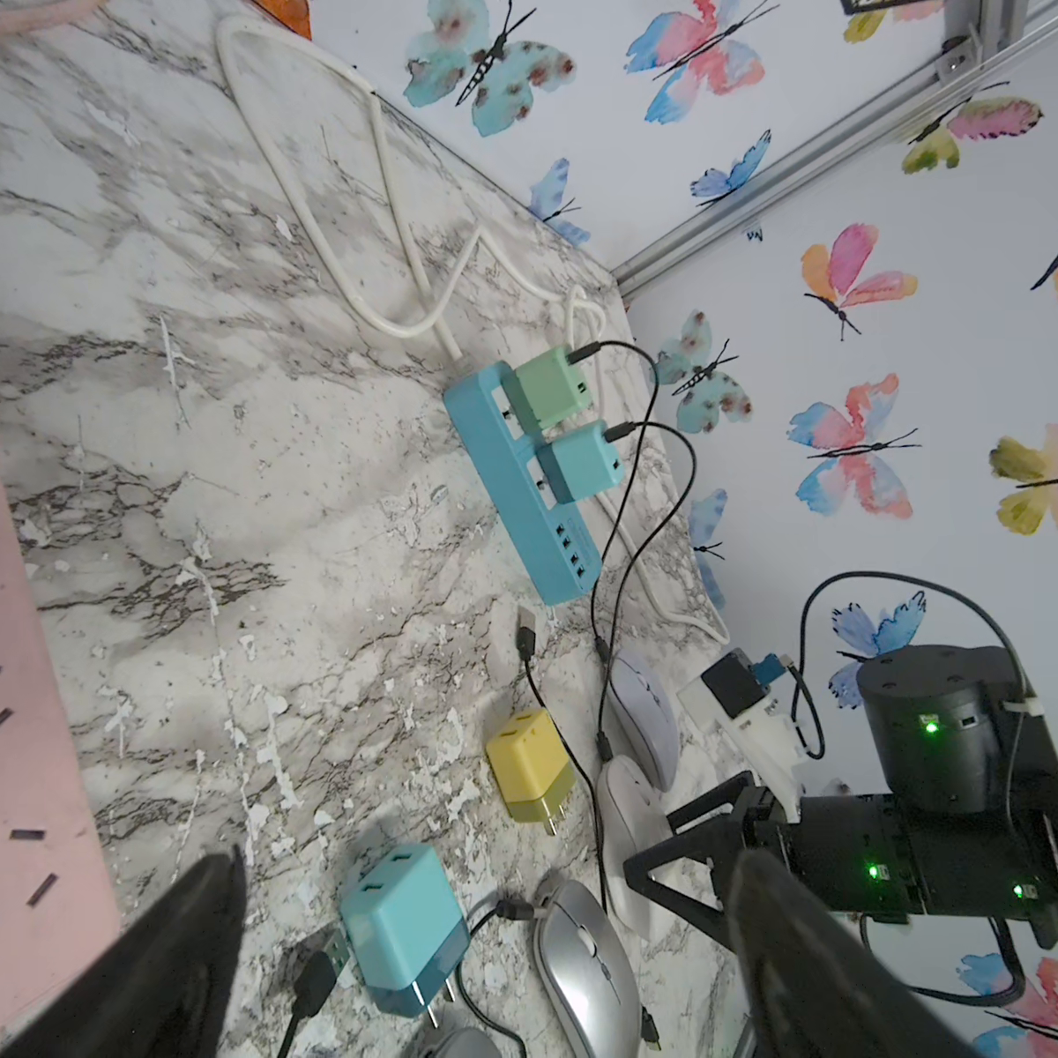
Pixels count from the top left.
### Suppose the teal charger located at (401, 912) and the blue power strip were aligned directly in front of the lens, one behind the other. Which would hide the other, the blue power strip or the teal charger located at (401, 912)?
the teal charger

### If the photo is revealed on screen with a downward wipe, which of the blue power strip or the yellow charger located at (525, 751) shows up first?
the blue power strip

